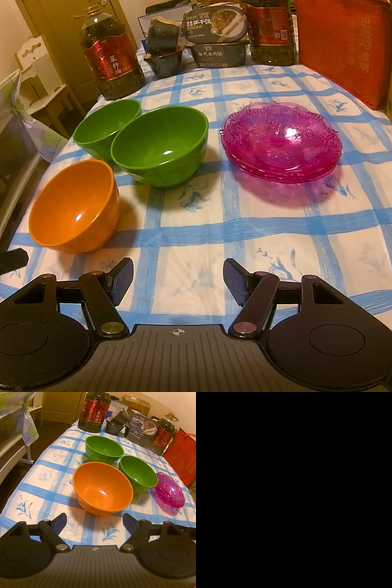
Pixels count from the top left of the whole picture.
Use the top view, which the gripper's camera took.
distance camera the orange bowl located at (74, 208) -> 33.4 centimetres.
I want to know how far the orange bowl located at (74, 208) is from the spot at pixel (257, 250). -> 28.6 centimetres.
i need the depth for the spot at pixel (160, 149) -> 37.9 centimetres.
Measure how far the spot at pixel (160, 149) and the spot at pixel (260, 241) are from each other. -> 22.5 centimetres.
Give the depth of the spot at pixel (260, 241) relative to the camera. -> 26.1 centimetres.
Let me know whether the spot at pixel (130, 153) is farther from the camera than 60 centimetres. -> No.
